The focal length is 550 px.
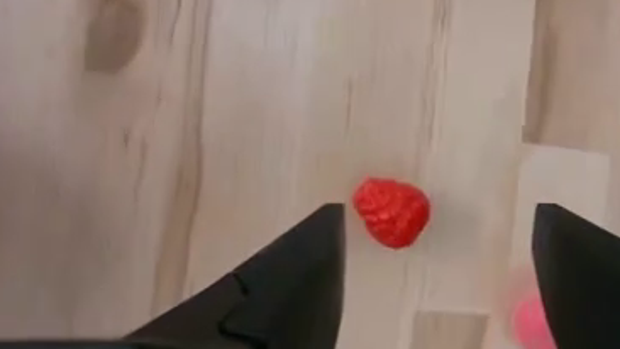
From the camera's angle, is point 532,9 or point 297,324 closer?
point 297,324

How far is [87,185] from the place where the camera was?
19.3cm

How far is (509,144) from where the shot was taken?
21.2 centimetres

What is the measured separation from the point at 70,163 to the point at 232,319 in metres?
0.145

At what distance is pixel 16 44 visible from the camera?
18.8 centimetres

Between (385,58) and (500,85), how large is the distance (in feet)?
0.161

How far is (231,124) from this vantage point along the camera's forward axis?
0.198 metres

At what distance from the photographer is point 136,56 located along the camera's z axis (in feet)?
0.632

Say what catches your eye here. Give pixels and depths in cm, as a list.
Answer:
- small red raspberry (392, 212): 19.0 cm

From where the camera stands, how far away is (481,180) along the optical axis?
0.211 metres

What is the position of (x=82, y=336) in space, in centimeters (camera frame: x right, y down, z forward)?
(-7.2, 5.2, 19.5)

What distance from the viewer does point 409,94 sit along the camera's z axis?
0.205 metres

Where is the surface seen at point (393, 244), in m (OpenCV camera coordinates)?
(0.030, 0.025, 0.195)

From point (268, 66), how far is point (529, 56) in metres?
0.105

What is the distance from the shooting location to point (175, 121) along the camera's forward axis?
19.5 cm

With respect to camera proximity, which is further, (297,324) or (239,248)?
(239,248)

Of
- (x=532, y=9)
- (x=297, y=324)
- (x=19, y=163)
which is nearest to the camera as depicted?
(x=297, y=324)

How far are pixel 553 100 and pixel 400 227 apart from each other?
0.088m
